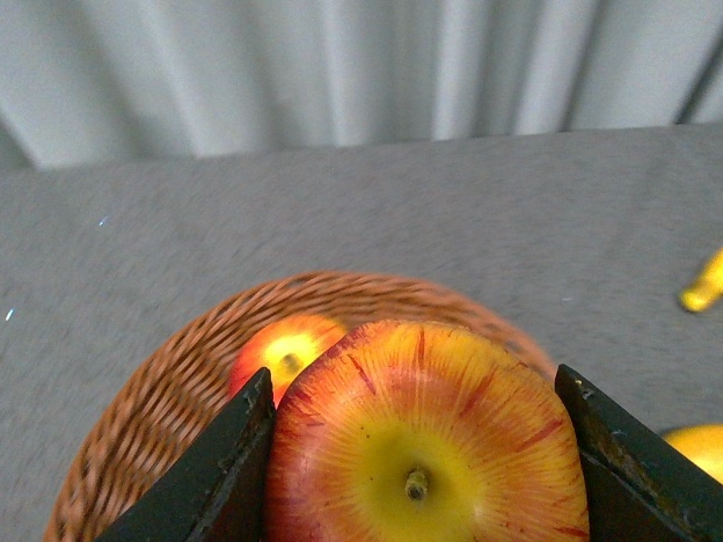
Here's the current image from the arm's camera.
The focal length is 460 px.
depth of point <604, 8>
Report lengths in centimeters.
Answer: 40.9 centimeters
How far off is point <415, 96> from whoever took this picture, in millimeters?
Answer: 465 millimeters
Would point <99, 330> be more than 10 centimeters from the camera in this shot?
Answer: yes
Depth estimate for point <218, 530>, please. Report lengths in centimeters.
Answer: 6.7 centimeters
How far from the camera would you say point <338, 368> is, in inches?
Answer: 3.3 inches
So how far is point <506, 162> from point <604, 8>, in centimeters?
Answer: 15.3 centimeters
